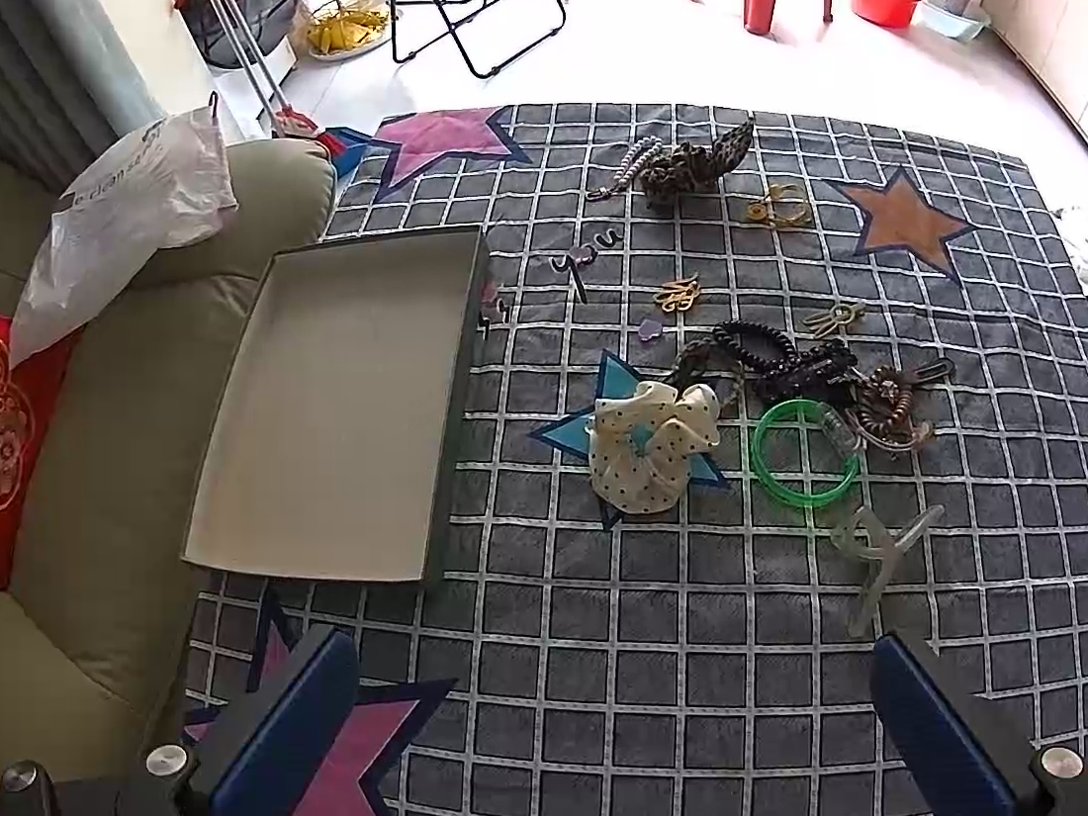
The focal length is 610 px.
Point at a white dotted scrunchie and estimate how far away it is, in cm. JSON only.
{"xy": [652, 444], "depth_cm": 38.8}
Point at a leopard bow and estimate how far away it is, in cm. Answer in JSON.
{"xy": [692, 165], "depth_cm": 48.4}
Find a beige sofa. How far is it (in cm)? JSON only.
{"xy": [109, 393], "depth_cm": 58.9}
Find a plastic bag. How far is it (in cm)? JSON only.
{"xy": [130, 203], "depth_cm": 60.2}
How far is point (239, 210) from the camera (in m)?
0.636
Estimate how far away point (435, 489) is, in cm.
38.0
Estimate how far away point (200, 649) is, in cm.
37.7
